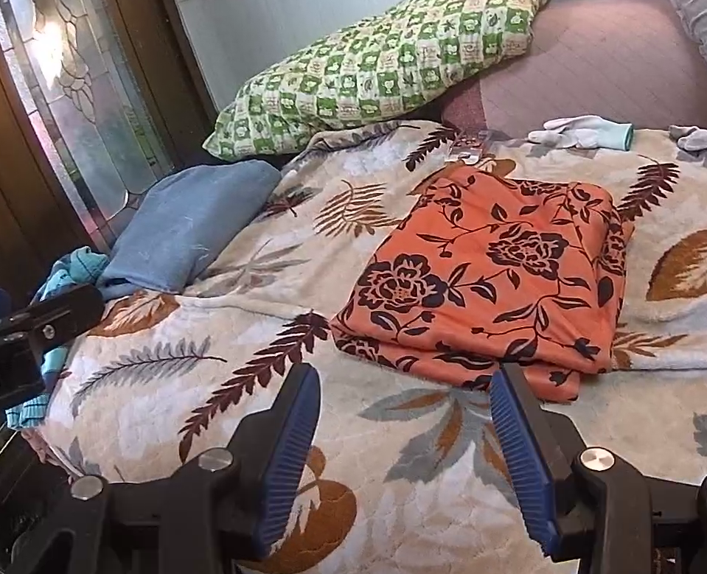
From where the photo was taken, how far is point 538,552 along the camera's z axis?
0.240 meters

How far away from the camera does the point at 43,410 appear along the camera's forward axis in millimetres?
540

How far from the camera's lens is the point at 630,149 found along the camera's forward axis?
58.8 centimetres

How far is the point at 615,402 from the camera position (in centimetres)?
30.3

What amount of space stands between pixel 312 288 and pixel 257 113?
0.456 m

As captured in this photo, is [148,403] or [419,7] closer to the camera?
[148,403]

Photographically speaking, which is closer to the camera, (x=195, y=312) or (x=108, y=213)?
(x=195, y=312)

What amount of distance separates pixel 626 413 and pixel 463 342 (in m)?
0.144

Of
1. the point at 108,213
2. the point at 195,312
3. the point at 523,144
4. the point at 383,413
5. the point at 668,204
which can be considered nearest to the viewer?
the point at 383,413

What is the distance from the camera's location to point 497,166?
0.666 m

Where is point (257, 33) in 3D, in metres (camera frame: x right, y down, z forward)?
(-0.319, -0.781, 1.237)

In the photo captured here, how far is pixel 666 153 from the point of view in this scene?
54.2 centimetres

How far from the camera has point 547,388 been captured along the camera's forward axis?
315 mm

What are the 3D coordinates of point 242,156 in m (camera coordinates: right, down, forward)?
(-0.222, -0.251, 0.844)

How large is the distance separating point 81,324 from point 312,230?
20.58 inches

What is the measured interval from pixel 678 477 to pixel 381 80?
2.384 feet

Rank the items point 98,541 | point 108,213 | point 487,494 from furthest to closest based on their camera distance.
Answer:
1. point 108,213
2. point 487,494
3. point 98,541

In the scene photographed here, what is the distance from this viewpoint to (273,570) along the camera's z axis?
31.0 centimetres

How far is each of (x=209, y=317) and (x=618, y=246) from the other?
18.88 inches

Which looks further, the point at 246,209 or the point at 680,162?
the point at 246,209

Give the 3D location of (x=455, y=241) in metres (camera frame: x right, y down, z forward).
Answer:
(0.101, -0.045, 0.439)

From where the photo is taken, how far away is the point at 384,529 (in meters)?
0.295

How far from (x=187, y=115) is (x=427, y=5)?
3.006 feet
